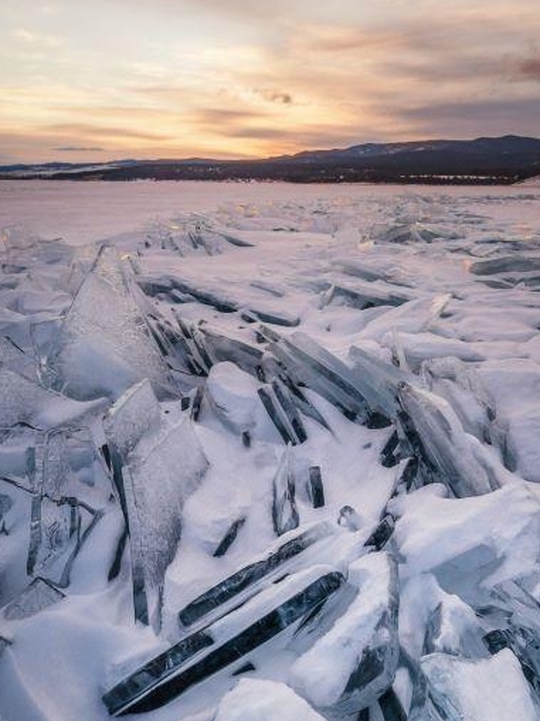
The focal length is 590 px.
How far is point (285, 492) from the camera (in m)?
2.06
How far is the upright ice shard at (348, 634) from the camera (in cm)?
124.9
